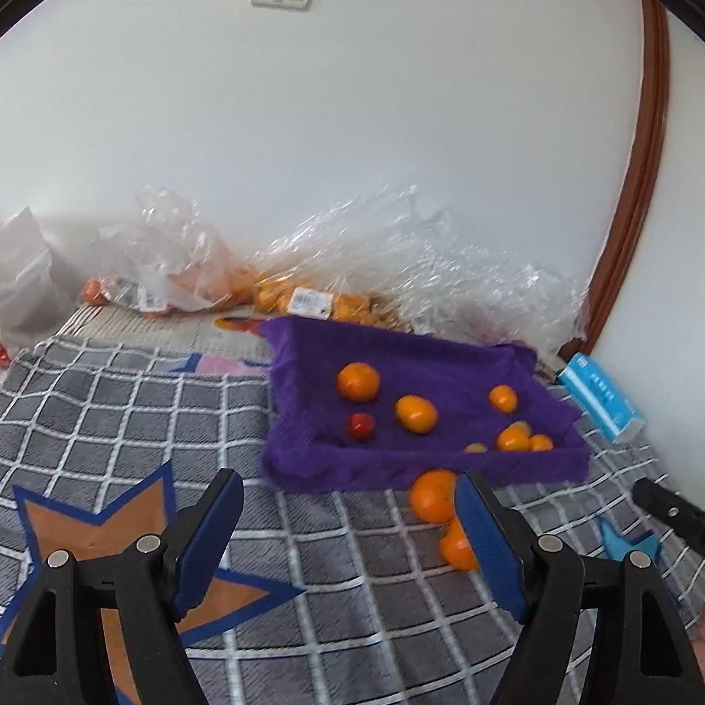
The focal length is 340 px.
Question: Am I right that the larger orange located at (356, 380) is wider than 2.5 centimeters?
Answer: Yes

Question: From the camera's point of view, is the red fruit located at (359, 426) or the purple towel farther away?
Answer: red fruit

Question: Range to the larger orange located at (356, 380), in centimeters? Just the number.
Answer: 31.6

